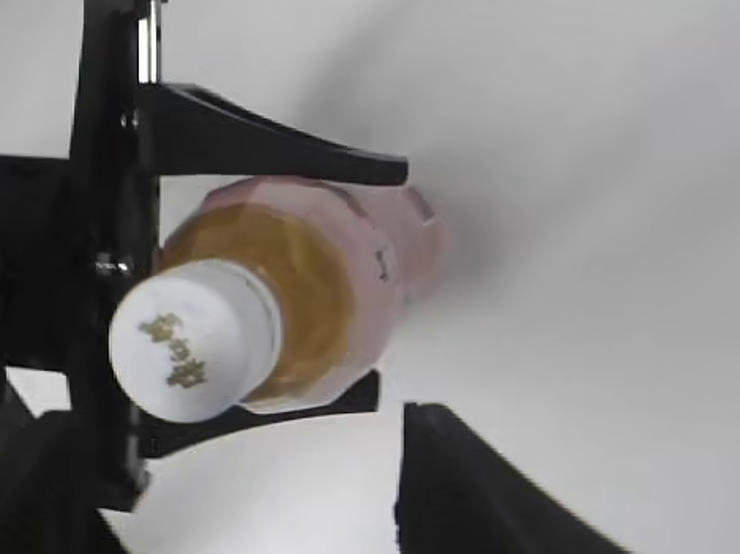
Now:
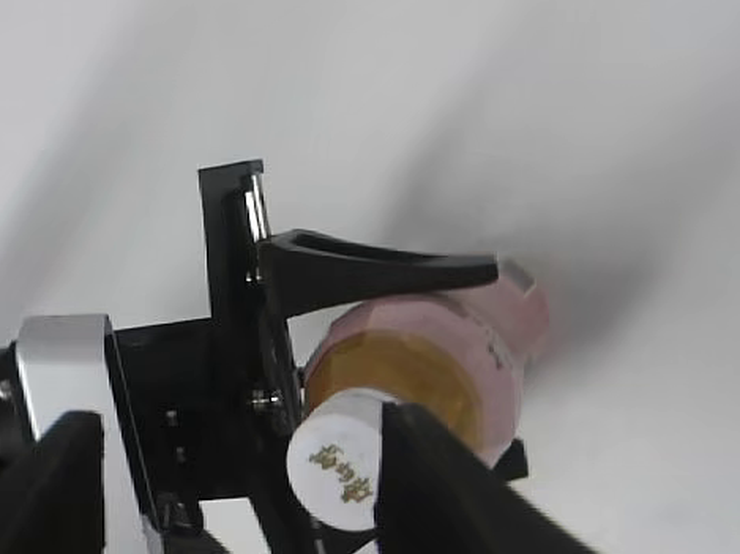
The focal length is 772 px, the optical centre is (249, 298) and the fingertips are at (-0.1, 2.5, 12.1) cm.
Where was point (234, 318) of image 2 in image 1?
[95, 164]
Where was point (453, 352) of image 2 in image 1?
[338, 249]
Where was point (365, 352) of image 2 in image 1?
[239, 227]
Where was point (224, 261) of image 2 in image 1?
[98, 96]
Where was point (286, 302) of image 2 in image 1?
[161, 157]
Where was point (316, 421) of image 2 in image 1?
[157, 284]
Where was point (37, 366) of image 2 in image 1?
out of view
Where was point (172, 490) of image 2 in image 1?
out of view
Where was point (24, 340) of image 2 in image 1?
out of view
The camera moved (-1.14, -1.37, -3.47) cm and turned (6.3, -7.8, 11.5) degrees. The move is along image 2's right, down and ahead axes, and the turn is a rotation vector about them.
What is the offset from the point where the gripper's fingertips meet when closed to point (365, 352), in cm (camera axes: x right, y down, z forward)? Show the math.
Same point in image 1: (239, 227)
Lens distortion: small
With the camera's turn undone = (239, 227) rotated by (-6.3, 7.8, -11.5) degrees = (338, 304)
Shift in y = 304 - 352 = -48 px
Pixels from centre = 304 - 298 = 6 px
Depth = (focal length * move down - pixels from centre * move ahead) / shift = (772 * (-1.37) - 6 * (-3.47)) / (-48) = (-1057.64 - (-20.82)) / (-48) = -1036.82 / (-48) = 21.6 cm
Right of the camera = (x - centre x) * depth / focal length = (365 - 249) * 21.6 / 772 = 3.2 cm
Down from the camera = (y - centre y) * depth / focal length = (352 - 298) * 21.6 / 772 = 1.5 cm
From the fingertips = (right, down, depth) - fingertips = (3.2, 1.5, 21.6) - (-0.1, 2.5, 12.1) = (3.3, -1.0, 9.5) cm
If I closed now, would that point be between the fingertips? no
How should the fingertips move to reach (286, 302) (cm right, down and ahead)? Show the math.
Same point in image 1: (161, 157)
Lens distortion: small
With the camera's turn undone = (161, 157) rotated by (-6.3, 7.8, -11.5) degrees = (249, 253)
Shift in y = 253 - 302 = -49 px
Pixels from centre = 253 - 298 = -45 px
Depth = (focal length * move down - pixels from centre * move ahead) / shift = (772 * (-1.37) - (-45) * (-3.47)) / (-49) = (-1057.64 - 156.15) / (-49) = -1213.79 / (-49) = 24.8 cm
Right of the camera = (x - centre x) * depth / focal length = (286 - 249) * 24.8 / 772 = 1.2 cm
Down from the camera = (y - centre y) * depth / focal length = (302 - 298) * 24.8 / 772 = 0.1 cm
From the fingertips = (right, down, depth) - fingertips = (1.2, 0.1, 24.8) - (-0.1, 2.5, 12.1) = (1.3, -2.4, 12.7) cm
If I closed now, would that point be between the fingertips? no
